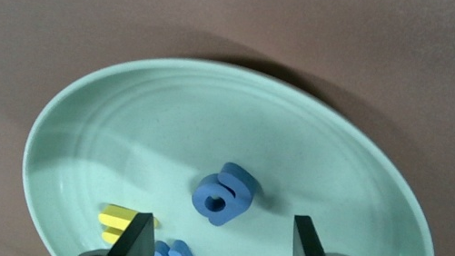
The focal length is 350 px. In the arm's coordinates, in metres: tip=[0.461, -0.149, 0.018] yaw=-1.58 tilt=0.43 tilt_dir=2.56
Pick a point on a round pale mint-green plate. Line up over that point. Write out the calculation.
Round pale mint-green plate: pixel (315, 132)
Going straight down, the gripper lands at: (230, 222)
Error right in the image ≈ 0.039 m
Error up in the image ≈ 0.052 m
Image right, in the arm's axes = (cos(yaw), sin(yaw)) = (cos(-1.58), sin(-1.58)) = (-0.009, -1.000)
Image up, in the arm's axes = (-sin(yaw), cos(yaw)) = (1.000, -0.009)
Move = error right × image right + error up × image up = 0.039 × (-0.009, -1.000) + 0.052 × (1.000, -0.009) = (0.052, -0.039) m
Target = tip + move = (0.461, -0.149) + (0.052, -0.039) = (0.513, -0.188) m
Distance to move = √(0.052² + (-0.039)²) = 0.065 m
Already lined up (within 0.02 m)? 0.065 ≥ 0.02, so no
